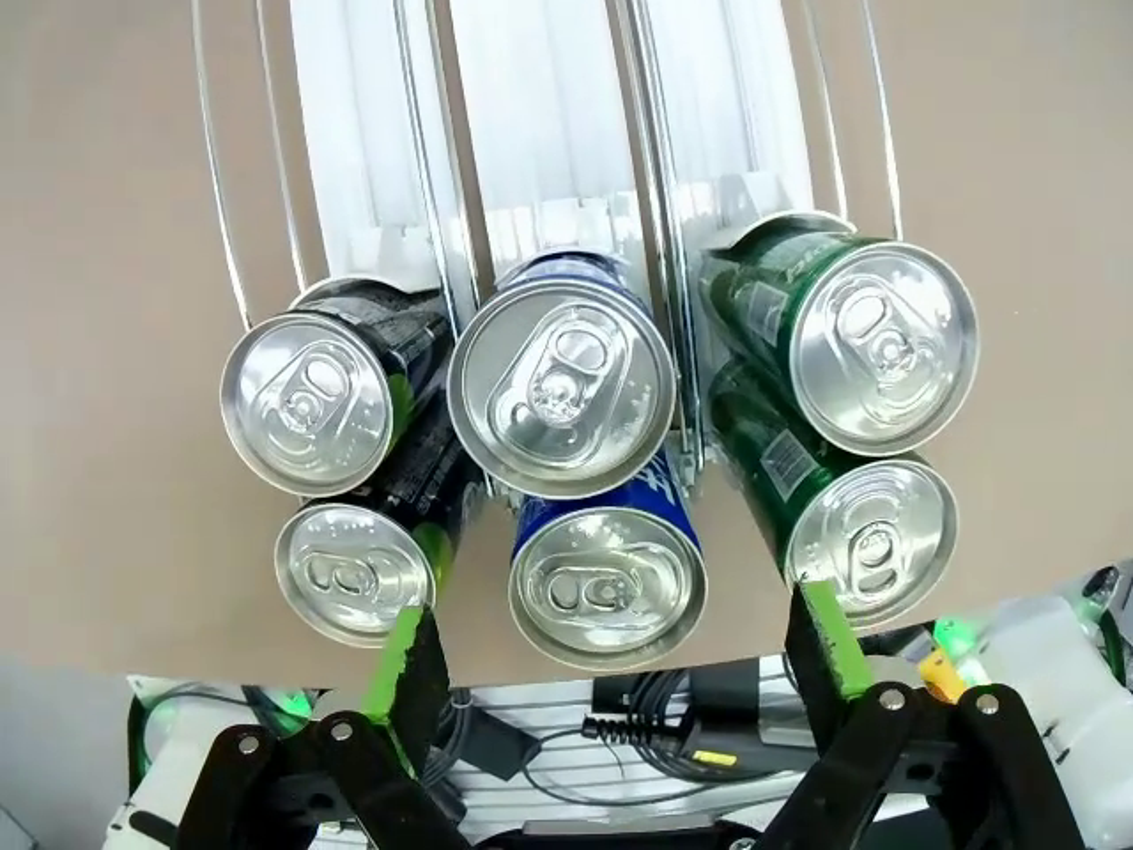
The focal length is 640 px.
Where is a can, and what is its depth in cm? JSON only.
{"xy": [560, 372], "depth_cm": 14.0}
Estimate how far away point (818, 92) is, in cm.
23.9
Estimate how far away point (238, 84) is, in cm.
24.3
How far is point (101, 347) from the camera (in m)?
0.29
